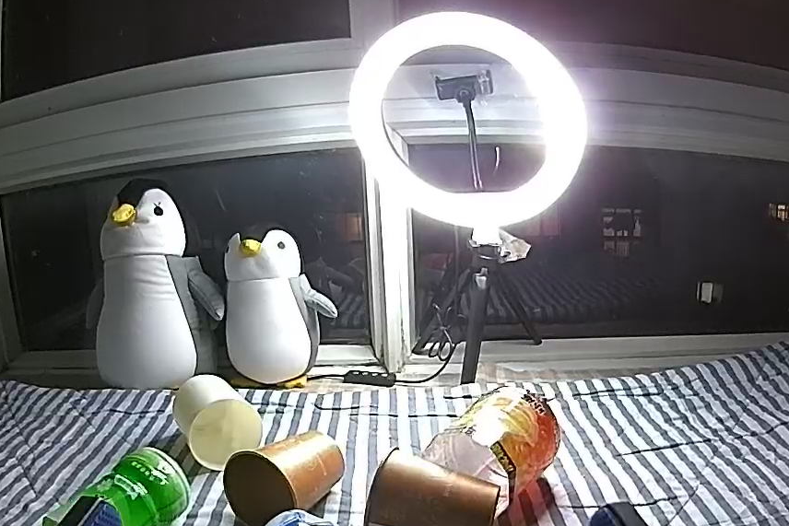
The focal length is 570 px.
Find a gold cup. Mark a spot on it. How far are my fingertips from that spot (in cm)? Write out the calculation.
Where the fingertips would meet: pixel (357, 498), depth ≈ 12.9 cm
Gold cup: pixel (284, 478), depth ≈ 41.4 cm
Forward = object depth - fingertip depth = 41.4 - 12.9 = 28.5 cm
Right of the fingertips ≈ -5.2 cm
Down from the fingertips ≈ 6.6 cm
Total distance = √(forward² + right² + down²) = √(28.5² + (-5.2)² + 6.6²) = 29.7 cm
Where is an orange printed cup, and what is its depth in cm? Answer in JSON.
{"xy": [501, 433], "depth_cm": 42.2}
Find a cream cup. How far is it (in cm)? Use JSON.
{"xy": [217, 421], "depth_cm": 52.4}
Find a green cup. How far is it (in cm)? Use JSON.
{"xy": [132, 493], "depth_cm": 40.2}
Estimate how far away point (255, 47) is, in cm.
71.0
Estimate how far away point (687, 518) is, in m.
0.395
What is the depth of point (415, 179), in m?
0.659
